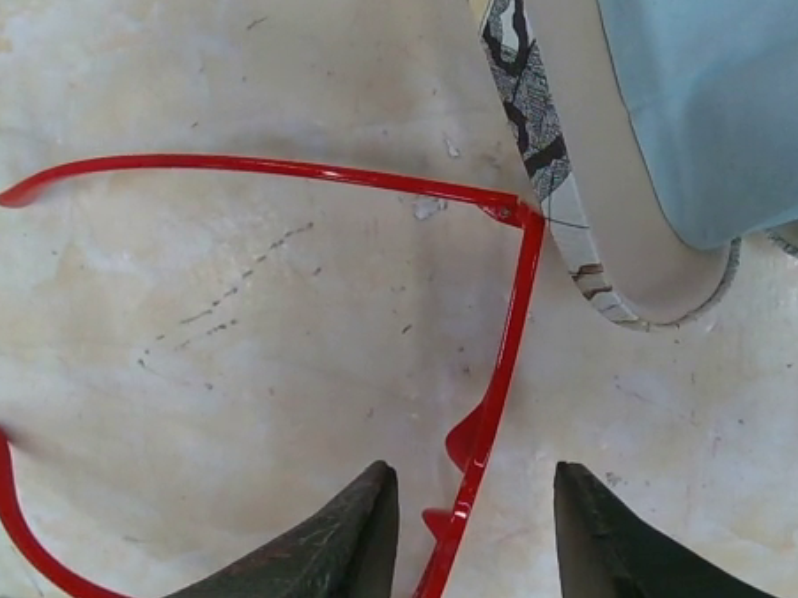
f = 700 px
left or right of the gripper, the light blue cloth located at <793, 84>? Reply in plain English.
Answer: The side of the gripper that the light blue cloth located at <793, 84> is on is the right.
how far away is the light blue cloth located at <793, 84> from the camera in this shot
Reply in plain English.
Answer: The camera sees the light blue cloth located at <793, 84> at a depth of 136 millimeters.
